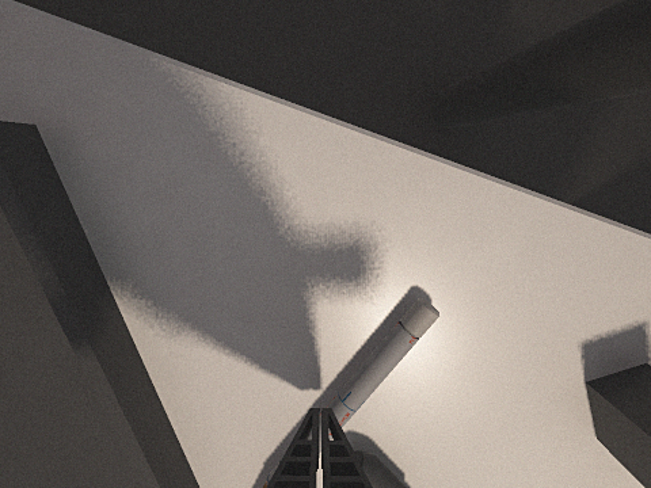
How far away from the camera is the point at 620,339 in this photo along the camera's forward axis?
162 millimetres

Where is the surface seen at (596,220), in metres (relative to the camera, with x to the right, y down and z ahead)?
(0.111, -0.010, 0.148)

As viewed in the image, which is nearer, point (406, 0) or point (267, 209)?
point (267, 209)

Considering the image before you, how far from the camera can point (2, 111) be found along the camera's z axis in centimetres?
13.0

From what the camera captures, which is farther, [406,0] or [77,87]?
[406,0]

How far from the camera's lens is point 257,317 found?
154mm

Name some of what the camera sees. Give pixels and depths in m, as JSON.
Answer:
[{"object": "marker", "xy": [379, 365], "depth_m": 0.150}]

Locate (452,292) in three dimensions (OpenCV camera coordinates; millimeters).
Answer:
(54, 21, 154)

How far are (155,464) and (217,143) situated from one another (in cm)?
13.4

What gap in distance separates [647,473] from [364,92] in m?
0.80

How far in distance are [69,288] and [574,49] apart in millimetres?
481

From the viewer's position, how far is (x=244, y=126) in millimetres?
134

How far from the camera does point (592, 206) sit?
89.5 centimetres

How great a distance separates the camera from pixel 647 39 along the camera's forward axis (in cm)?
29.4

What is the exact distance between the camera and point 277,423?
6.59 inches

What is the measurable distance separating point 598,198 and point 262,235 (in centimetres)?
103.0

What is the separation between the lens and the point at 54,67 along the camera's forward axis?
0.417ft
